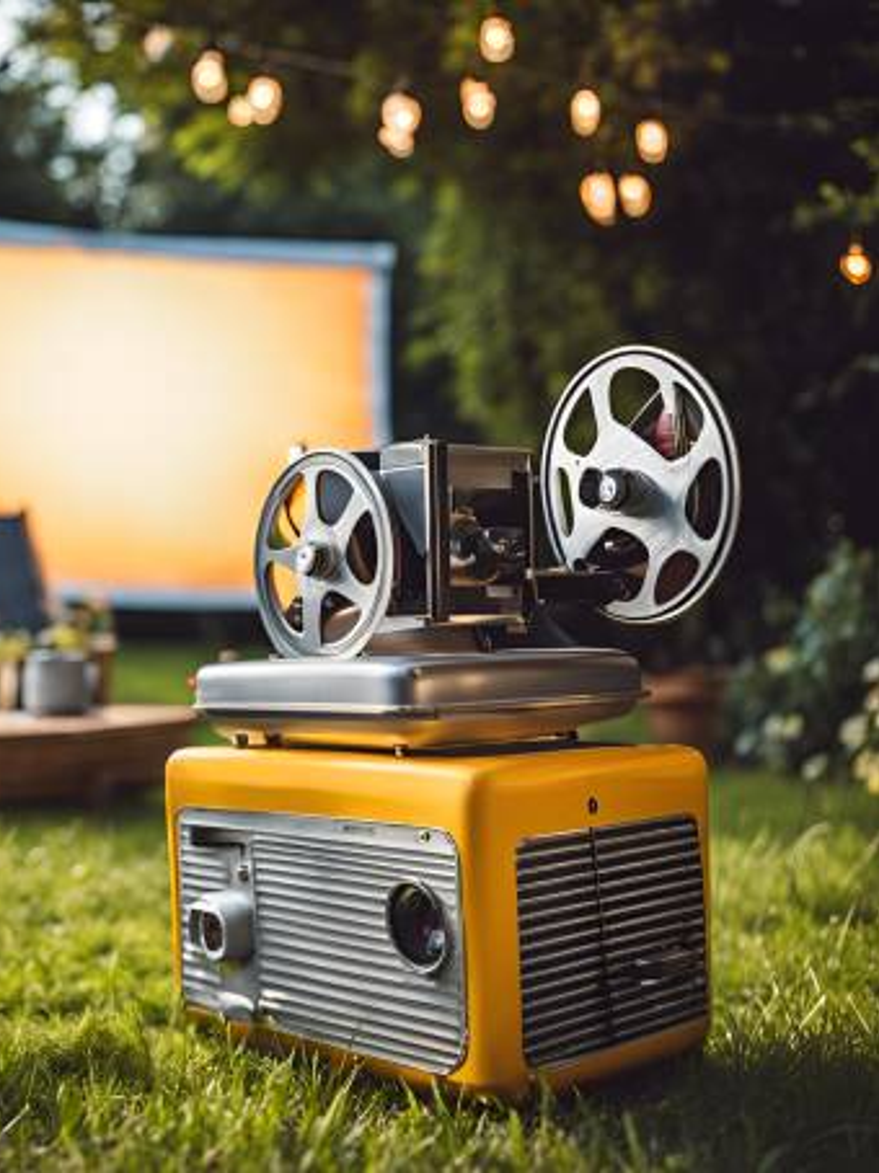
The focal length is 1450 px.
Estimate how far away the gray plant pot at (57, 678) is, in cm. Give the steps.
Opposite edges: (21, 681), (94, 681)
Physical size ≈ 21.3 cm
Size in the image = 94 − 21 = 73 px
Depth = focal length × physical size ÷ size in the image = 1450 × 21.3 ÷ 73 = 423.1 cm
